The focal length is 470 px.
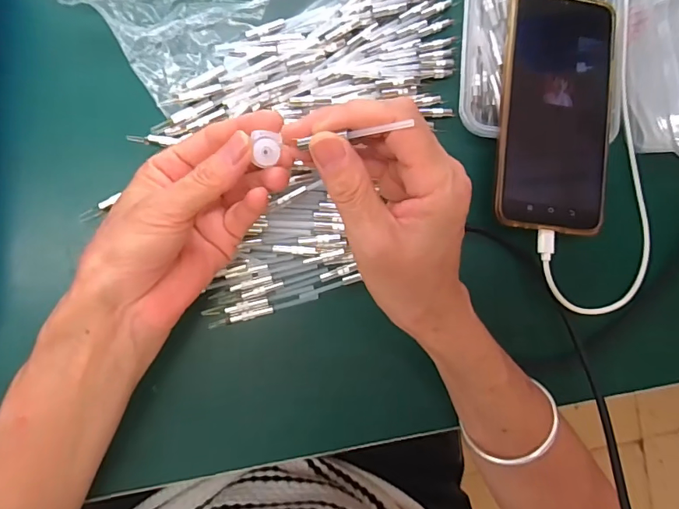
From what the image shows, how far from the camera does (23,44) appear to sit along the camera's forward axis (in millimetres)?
328

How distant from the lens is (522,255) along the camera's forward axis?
346mm

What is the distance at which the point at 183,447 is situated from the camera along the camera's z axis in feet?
1.088

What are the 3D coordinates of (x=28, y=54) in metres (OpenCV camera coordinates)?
(-0.217, -0.141, 0.332)

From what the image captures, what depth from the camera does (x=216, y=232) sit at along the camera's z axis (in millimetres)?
278

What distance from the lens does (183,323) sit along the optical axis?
0.323 meters

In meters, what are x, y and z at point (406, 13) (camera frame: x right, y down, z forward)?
(0.051, -0.180, 0.333)

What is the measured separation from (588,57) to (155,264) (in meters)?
0.308

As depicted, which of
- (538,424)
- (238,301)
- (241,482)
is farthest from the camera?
(241,482)

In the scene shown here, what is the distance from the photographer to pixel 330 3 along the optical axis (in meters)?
0.330

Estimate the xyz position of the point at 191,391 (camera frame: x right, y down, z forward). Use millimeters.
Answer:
(-99, 91, 338)

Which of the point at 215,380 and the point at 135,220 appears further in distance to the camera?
the point at 215,380

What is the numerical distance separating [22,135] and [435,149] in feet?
0.987

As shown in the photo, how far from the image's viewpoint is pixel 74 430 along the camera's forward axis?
266 mm

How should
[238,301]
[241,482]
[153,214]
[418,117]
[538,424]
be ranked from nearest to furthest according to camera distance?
[418,117] < [153,214] < [538,424] < [238,301] < [241,482]

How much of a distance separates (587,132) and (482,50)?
0.306ft

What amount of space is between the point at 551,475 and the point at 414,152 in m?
0.230

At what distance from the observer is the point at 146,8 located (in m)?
0.322

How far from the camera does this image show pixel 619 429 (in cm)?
117.9

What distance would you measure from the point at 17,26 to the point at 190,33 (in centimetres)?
11.5

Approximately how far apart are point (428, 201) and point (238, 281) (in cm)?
16.4

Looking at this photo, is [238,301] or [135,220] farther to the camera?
[238,301]
